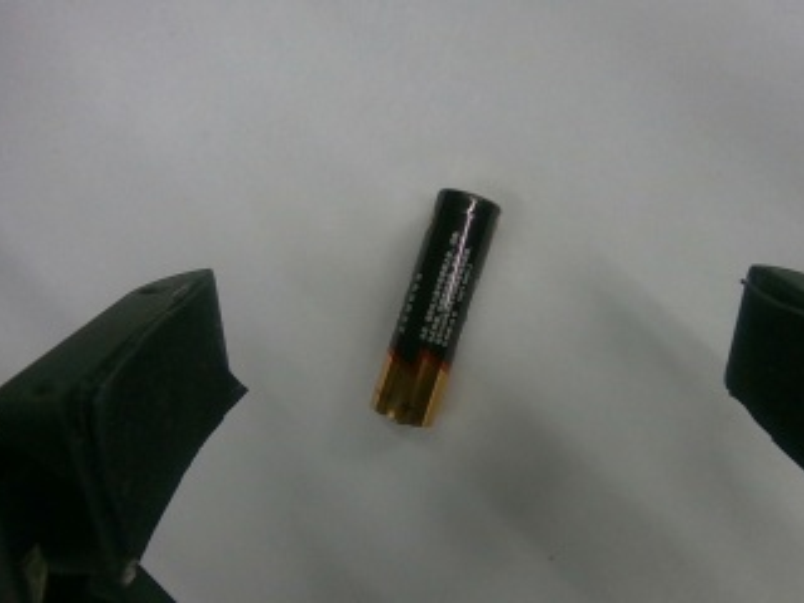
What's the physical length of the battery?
4.9 cm

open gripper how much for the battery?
1.4 cm

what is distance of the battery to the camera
11.5 cm

